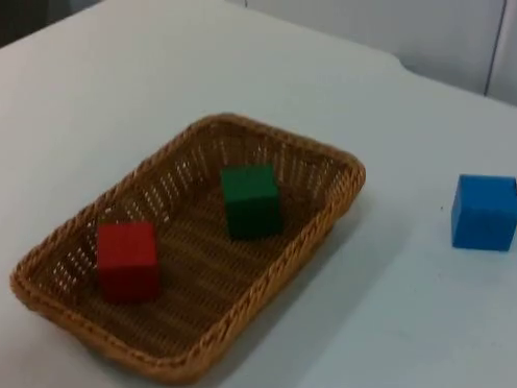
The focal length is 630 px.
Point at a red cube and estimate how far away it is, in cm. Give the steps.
Position in the image: (127, 268)
Edges: (124, 223), (129, 302)
Size in the image = sqrt((129 - 124)^2 + (302 - 223)^2) = 79 px
Real size: about 6.9 cm
Depth = focal length * real size / size in the image = 630 * 6.9 / 79 = 55.0 cm
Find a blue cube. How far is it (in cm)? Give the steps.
Position in the image: (486, 205)
Edges: (483, 249), (488, 176)
Size in the image = sqrt((488 - 483)^2 + (249 - 176)^2) = 73 px
Real size: about 6.6 cm
Depth = focal length * real size / size in the image = 630 * 6.6 / 73 = 57.0 cm
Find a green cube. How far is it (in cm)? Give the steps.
Position in the image: (250, 188)
Edges: (247, 166), (257, 238)
Size in the image = sqrt((257 - 247)^2 + (238 - 166)^2) = 73 px
Real size: about 6.8 cm
Depth = focal length * real size / size in the image = 630 * 6.8 / 73 = 58.7 cm
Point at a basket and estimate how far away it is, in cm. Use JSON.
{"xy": [218, 281], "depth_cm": 56.9}
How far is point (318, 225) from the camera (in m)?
0.533
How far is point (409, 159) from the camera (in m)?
0.691
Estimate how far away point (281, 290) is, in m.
0.565
